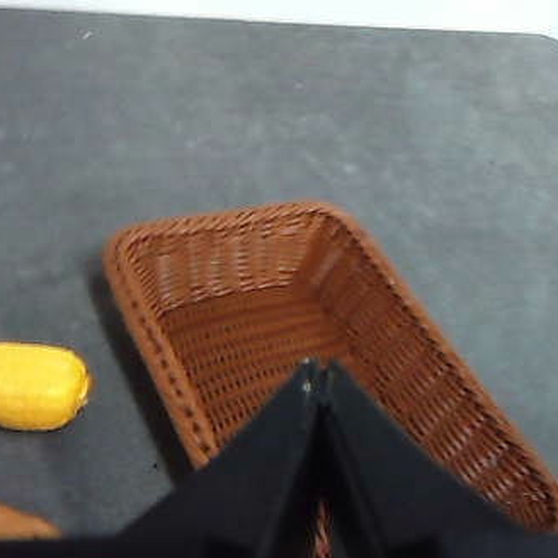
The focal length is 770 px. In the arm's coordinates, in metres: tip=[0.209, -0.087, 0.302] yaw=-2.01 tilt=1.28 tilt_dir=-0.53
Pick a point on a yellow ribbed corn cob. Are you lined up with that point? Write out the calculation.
Yellow ribbed corn cob: pixel (24, 387)
Where the gripper would land if it went straight down: below the image
Error right in the image: about -0.086 m
Error up in the image: about 0.194 m
Image right, in the arm's axes = (cos(yaw), sin(yaw)) = (cos(-2.01), sin(-2.01)) = (-0.425, -0.905)
Image up, in the arm's axes = (-sin(yaw), cos(yaw)) = (0.905, -0.425)
Move = error right * image right + error up * image up = -0.086 * (-0.425, -0.905) + 0.194 * (0.905, -0.425) = (0.212, -0.005) m
New position = tip + move = (0.209, -0.087) + (0.212, -0.005) = (0.421, -0.092) m
Distance to move = sqrt(0.212^2 + (-0.005)^2) = 0.212 m
Lined up (within 0.02 m)? 0.212 >= 0.02, so no
